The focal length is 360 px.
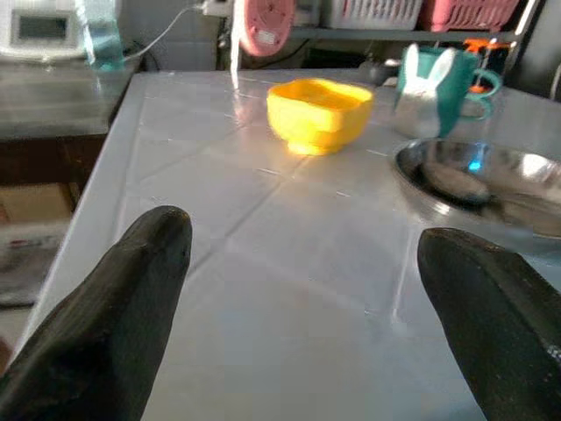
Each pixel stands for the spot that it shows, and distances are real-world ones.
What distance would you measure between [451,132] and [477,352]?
1.427 feet

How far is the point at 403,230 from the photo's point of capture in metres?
0.256

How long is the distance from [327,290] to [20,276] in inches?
36.42

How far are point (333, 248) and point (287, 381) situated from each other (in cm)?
10.0

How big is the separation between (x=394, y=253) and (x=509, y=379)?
0.173m

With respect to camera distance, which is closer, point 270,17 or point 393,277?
point 393,277

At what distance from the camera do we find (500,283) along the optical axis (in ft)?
0.221

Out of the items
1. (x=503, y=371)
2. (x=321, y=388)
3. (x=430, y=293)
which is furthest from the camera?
(x=321, y=388)

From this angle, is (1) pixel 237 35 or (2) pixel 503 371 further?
(1) pixel 237 35

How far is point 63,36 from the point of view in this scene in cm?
72.6

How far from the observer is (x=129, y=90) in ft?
1.934

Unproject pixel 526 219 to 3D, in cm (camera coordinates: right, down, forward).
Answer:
(18.7, 0.9, 27.1)

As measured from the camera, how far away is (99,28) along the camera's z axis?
2.322 feet

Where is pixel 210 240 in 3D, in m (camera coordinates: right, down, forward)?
(-0.048, 0.022, 0.237)

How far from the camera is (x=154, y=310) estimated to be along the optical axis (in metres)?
0.073

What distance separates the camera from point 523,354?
0.198 ft

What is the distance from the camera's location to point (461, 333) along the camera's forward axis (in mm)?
79

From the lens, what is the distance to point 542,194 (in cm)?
29.5

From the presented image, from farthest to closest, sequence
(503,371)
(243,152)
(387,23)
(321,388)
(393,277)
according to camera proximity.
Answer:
1. (387,23)
2. (243,152)
3. (393,277)
4. (321,388)
5. (503,371)

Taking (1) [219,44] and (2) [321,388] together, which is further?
(1) [219,44]

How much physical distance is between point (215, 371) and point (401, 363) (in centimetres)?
8.5

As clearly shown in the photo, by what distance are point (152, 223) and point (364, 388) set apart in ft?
0.392

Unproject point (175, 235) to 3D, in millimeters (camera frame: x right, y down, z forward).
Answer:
(-27, 7, 88)
